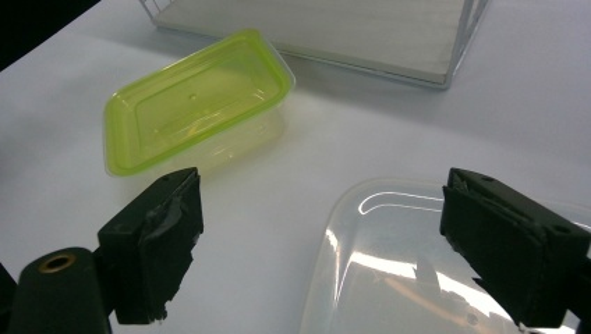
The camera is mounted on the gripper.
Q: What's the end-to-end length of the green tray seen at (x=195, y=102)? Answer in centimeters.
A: about 15.8 cm
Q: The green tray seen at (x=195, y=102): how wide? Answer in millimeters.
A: about 102 mm
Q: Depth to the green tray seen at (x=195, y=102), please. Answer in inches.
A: about 11.7 in
